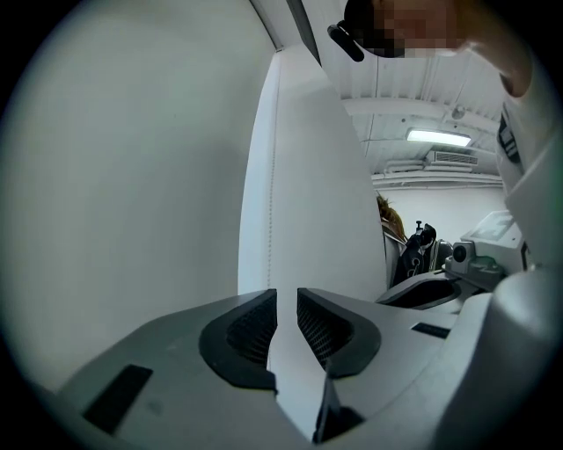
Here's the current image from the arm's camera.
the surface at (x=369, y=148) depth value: 1.96 m
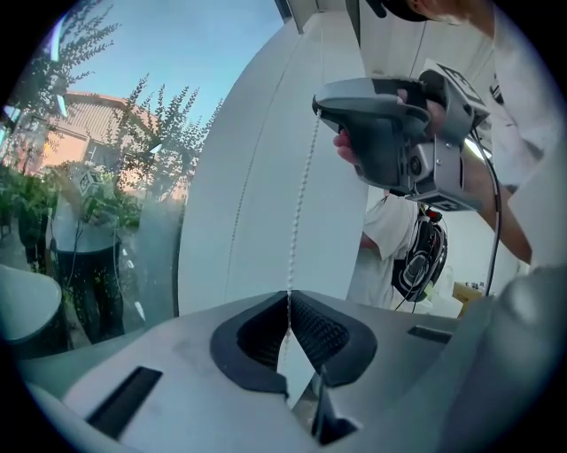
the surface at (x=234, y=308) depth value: 0.07 m
